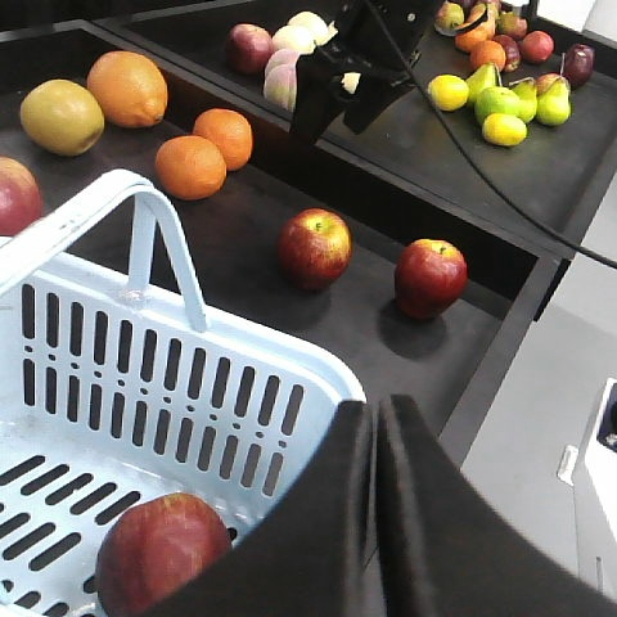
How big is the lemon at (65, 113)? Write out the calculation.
True span ≈ 8.0 cm
Edge pixels: (36, 143), (88, 91)
Span in the image = √((88 - 36)² + (143 - 91)²) = 74 px
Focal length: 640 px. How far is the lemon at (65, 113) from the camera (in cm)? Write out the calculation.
Depth = focal length × true span / span in the image = 640 × 8.0 / 74 = 69.2 cm
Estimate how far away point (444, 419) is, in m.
0.59
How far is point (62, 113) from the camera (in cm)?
70.5
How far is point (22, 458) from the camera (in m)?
0.46
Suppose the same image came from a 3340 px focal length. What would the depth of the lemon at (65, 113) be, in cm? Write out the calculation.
Depth = focal length × true span / span in the image = 3340 × 8.0 / 74 = 361.1 cm
